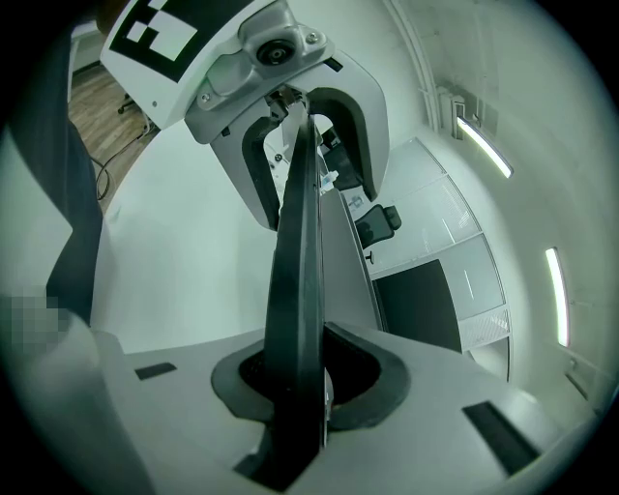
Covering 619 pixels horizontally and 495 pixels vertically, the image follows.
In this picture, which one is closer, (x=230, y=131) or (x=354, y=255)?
(x=230, y=131)

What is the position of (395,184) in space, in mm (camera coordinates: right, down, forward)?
(1762, -1400, 2705)

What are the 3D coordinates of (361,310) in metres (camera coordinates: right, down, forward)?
(0.132, 0.165, 0.365)

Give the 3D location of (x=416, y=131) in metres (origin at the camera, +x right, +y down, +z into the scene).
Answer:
(2.457, -2.789, 2.429)

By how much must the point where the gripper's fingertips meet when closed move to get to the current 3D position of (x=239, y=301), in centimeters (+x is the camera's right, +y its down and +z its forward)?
(-18.5, 8.2, 24.1)

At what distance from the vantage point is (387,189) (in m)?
2.808

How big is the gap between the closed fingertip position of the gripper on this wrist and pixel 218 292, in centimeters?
31.0

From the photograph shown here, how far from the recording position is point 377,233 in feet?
6.555

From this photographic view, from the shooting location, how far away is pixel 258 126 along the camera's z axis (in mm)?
78

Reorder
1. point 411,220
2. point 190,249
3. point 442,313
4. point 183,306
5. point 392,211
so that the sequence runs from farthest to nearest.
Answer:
point 411,220 → point 392,211 → point 442,313 → point 190,249 → point 183,306

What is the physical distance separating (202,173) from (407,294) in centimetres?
78.1

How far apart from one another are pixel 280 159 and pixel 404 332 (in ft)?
3.287

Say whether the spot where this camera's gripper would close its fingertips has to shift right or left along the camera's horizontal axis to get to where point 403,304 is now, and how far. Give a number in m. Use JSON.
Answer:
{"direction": "right", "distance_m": 0.317}

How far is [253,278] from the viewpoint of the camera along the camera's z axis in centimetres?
40.4

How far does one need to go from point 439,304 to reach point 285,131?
1.343m

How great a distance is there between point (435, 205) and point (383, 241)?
4.014ft

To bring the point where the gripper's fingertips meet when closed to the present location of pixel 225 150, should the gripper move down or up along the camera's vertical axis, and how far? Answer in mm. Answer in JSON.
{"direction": "up", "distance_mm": 123}

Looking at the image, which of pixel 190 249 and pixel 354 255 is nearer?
pixel 190 249

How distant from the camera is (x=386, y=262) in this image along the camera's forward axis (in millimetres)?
2657

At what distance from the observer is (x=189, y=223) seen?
30.5cm

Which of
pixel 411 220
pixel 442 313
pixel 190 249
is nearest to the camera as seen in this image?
pixel 190 249

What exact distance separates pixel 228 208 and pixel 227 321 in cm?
33.1

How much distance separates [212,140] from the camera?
0.242ft

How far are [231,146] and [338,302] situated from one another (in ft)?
1.385

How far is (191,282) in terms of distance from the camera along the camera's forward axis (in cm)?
27.4

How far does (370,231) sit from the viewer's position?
2.005 m
